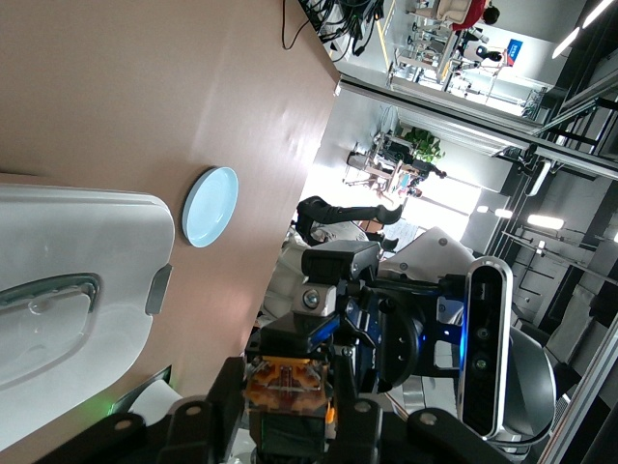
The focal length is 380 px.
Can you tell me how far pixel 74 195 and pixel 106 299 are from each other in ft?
0.411

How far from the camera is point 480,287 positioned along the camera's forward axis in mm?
235

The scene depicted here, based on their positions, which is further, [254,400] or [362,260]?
[362,260]

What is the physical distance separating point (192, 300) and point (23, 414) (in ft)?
1.978

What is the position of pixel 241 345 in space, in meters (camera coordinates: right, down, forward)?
(-0.286, 0.445, 1.522)

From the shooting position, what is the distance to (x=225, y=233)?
0.974m

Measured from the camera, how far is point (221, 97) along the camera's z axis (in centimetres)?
72.5

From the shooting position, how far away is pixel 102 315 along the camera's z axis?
1.303ft

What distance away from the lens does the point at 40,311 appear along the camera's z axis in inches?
12.54

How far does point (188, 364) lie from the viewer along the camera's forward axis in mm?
1080

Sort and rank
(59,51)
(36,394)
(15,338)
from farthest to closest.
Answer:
(59,51), (36,394), (15,338)

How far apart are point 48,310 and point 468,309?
0.344 meters

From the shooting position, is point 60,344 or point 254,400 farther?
point 60,344

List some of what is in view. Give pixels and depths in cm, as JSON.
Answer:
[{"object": "switch", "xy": [291, 382], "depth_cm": 15.5}]

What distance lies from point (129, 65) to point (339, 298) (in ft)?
1.533

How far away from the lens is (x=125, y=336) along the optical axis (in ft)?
1.471

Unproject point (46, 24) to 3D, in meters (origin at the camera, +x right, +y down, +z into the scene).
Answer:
(-0.274, -0.218, 0.384)

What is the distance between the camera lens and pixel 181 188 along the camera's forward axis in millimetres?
716
